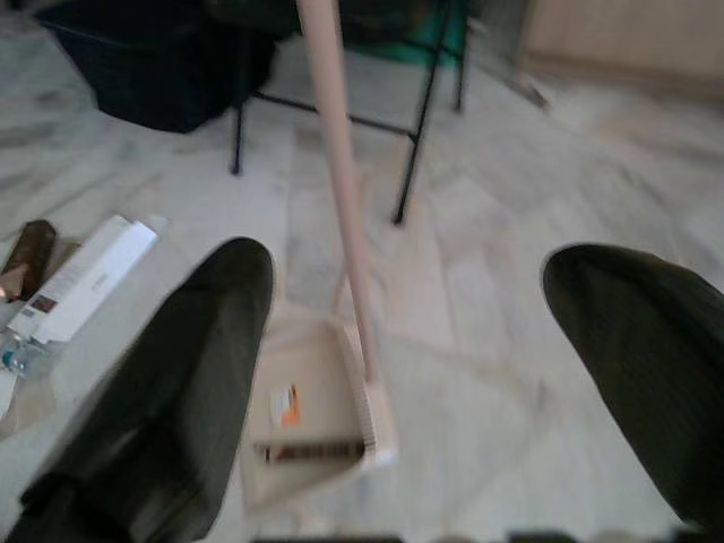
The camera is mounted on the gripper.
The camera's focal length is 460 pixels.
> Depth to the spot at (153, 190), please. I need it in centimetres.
It's 105.6 cm away.
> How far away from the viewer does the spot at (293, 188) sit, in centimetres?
104.4 cm.
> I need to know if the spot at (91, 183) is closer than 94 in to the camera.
yes
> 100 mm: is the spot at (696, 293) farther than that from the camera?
no
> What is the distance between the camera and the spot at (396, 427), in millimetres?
I'd say 736 mm.
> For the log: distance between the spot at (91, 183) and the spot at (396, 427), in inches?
My estimate is 35.3 in.
